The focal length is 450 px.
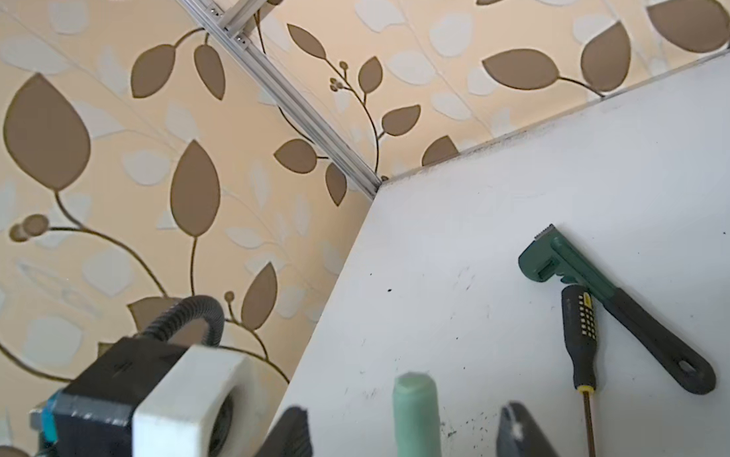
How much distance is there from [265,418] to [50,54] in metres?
0.612

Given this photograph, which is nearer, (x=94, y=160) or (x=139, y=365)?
(x=139, y=365)

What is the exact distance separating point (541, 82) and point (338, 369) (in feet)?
1.644

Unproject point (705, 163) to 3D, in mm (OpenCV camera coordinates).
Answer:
(350, -63, 426)

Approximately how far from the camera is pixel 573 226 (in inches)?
19.83

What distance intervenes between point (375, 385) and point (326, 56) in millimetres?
518

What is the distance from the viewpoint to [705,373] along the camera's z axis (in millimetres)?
319

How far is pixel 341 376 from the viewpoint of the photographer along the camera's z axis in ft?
2.140

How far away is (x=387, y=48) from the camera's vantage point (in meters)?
0.714

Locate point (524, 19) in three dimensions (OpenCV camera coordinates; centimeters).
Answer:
(22.6, -27.6, 58.3)

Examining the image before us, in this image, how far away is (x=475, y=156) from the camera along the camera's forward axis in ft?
2.444

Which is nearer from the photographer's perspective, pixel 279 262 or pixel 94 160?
pixel 94 160

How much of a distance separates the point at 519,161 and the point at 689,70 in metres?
0.240

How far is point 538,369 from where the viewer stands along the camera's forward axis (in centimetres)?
43.6

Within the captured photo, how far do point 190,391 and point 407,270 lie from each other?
0.561 metres

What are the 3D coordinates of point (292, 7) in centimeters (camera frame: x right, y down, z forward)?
(-12.1, -35.2, 73.3)

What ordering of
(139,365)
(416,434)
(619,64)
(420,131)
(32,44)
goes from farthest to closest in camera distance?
(420,131) → (32,44) → (619,64) → (139,365) → (416,434)

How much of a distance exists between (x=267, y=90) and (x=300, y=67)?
0.292 feet

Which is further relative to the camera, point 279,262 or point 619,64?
point 279,262

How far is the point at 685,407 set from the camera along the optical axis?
330 millimetres

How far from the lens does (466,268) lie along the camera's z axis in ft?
1.957

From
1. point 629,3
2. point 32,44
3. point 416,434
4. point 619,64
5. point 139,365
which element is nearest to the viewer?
point 416,434

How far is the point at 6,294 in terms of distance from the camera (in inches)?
23.49
